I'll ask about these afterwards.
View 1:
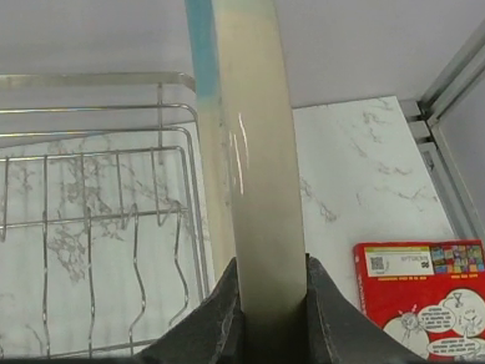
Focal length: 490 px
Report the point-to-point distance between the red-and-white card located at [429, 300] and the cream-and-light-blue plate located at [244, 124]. 40.0cm
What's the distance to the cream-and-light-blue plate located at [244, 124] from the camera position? 9.7cm
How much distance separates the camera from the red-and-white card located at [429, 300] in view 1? 43.6cm
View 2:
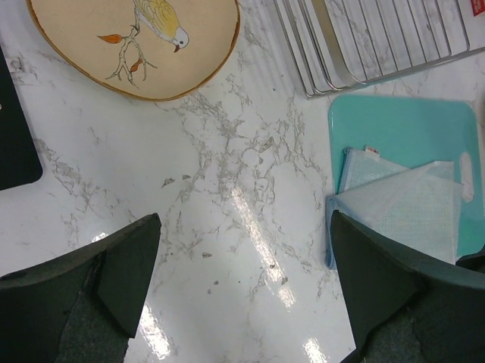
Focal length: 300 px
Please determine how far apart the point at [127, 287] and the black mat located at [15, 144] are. 23.8cm
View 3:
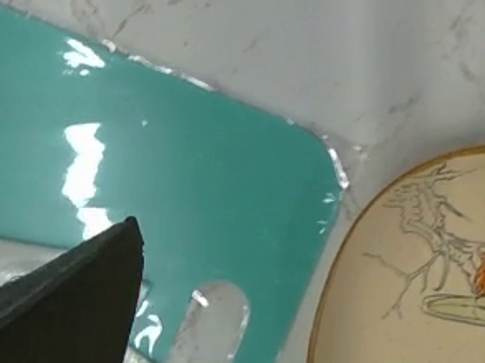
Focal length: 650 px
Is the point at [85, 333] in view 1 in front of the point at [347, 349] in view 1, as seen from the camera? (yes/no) no
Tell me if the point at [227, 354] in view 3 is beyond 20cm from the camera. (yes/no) yes
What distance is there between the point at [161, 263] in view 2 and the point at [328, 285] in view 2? 21.4cm
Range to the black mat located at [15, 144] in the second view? 26.5cm
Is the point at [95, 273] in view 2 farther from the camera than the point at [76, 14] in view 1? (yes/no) no
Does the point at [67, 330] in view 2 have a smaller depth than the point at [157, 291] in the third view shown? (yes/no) yes
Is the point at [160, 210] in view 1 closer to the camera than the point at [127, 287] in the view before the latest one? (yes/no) no
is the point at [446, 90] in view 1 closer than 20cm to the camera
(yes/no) no
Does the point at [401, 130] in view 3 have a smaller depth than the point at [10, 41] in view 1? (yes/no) yes
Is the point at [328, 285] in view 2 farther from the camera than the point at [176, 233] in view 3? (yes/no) yes
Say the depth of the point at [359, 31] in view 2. 42.3cm
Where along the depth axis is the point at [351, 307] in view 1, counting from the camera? 9.9cm
